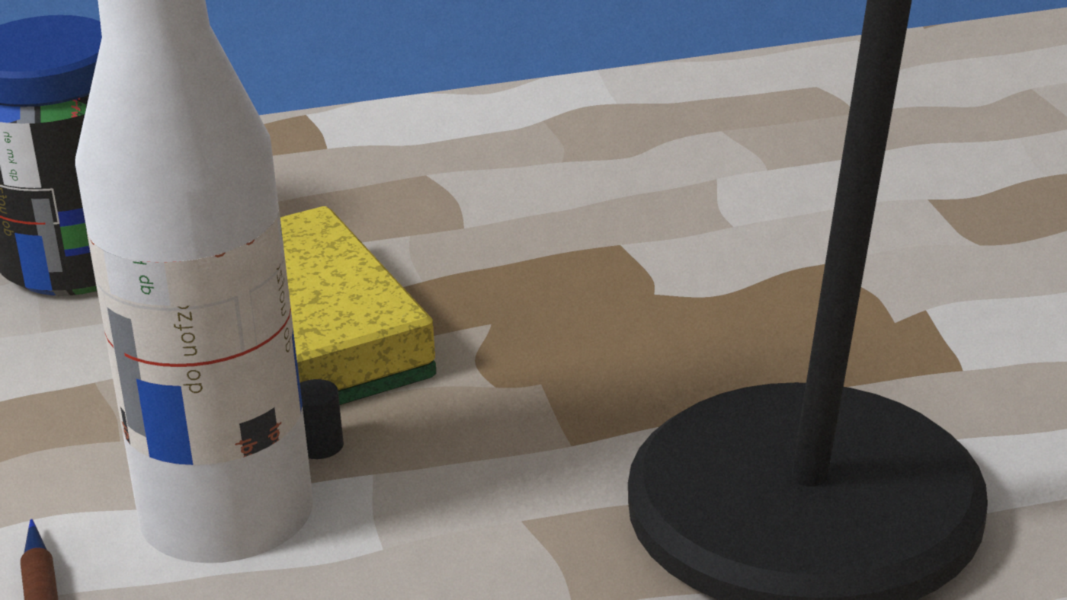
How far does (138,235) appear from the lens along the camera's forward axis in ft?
1.883

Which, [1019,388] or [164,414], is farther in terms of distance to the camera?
[1019,388]

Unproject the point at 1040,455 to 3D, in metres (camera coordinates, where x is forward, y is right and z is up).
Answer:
(0.671, 0.178, -0.055)

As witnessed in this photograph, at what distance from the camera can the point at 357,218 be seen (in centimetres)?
84.4

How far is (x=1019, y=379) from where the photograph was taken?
71.3 cm

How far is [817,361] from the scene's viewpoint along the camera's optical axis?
23.44 inches

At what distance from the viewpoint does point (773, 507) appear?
0.621 metres

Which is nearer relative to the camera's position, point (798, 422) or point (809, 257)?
point (798, 422)

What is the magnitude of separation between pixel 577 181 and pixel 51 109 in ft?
0.788

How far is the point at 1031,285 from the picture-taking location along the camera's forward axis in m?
0.772

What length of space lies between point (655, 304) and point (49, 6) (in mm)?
2304

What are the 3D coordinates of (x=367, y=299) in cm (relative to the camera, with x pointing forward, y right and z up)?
(73.0, -6.3, 0.0)

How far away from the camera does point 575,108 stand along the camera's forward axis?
93.4 cm

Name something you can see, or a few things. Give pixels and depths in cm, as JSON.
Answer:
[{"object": "cap", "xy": [322, 418], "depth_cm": 67.7}]

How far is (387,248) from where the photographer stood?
2.685ft

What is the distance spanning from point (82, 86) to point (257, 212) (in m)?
0.197

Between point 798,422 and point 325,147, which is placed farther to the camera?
point 325,147

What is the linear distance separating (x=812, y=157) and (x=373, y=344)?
0.873 ft
